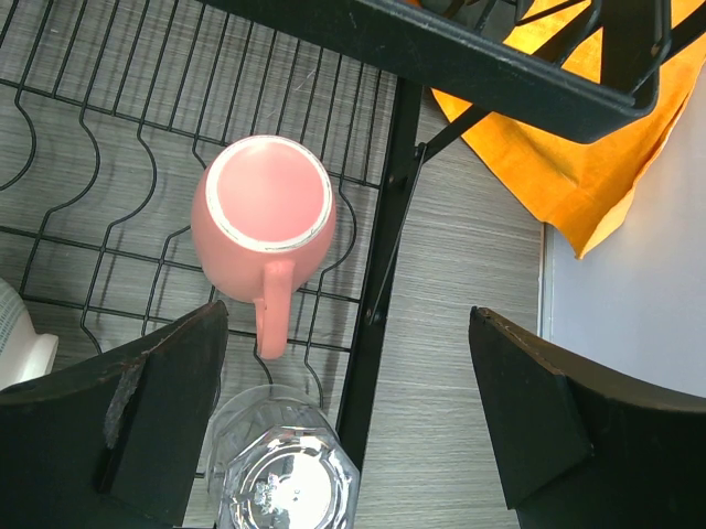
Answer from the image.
What is the distance that the fingertips are from the pink mug at (263, 212)? (in mm) Leave out the unit.

74

